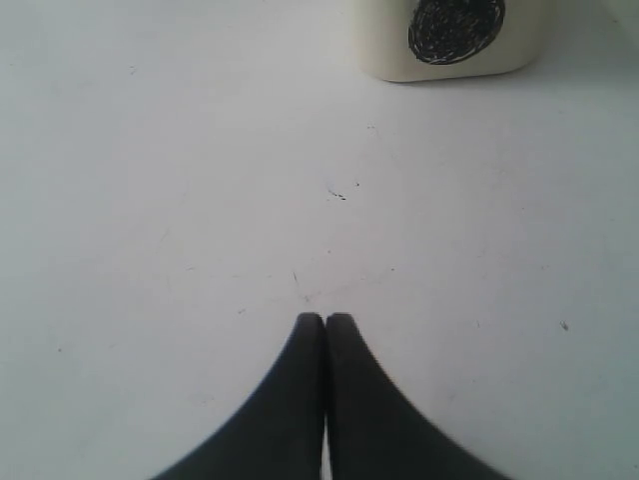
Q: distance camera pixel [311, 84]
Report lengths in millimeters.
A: Estimated at 424 mm.
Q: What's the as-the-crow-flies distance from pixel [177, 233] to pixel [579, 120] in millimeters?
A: Roughly 296 mm.
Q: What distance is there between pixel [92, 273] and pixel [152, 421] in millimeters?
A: It's about 105 mm.
